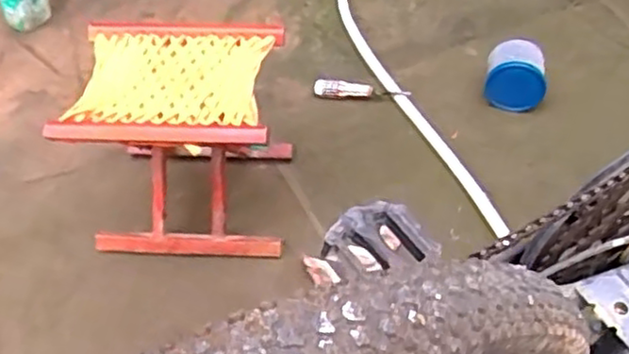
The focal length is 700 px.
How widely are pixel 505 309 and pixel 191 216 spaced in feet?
3.210

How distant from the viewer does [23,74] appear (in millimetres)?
1517

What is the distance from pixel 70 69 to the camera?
1.516 metres

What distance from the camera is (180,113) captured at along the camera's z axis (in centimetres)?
101.4

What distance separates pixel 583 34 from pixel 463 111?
37.2cm

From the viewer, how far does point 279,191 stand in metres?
1.339

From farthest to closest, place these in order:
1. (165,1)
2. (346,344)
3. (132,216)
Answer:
(165,1) > (132,216) > (346,344)

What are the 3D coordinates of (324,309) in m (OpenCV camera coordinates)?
(0.004, 0.050, 0.269)

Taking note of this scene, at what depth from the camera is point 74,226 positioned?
1258mm

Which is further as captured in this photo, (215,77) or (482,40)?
(482,40)

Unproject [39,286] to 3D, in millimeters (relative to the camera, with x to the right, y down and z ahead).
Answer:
(-460, 183, 1179)

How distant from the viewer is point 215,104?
3.343 feet

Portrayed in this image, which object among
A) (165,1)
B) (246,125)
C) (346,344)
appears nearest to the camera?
(346,344)

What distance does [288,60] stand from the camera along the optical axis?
1491 millimetres

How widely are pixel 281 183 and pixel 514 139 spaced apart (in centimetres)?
44.9

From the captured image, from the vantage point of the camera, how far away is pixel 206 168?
4.293 ft

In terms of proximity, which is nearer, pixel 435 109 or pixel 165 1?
pixel 435 109

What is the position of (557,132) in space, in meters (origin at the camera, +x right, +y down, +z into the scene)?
(0.458, -0.083, 1.313)

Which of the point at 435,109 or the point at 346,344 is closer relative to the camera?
the point at 346,344

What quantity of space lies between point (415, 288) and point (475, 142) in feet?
3.551

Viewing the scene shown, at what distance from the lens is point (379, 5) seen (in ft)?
5.331

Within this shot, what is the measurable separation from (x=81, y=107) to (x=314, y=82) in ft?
1.764

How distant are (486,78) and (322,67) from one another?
0.333 m
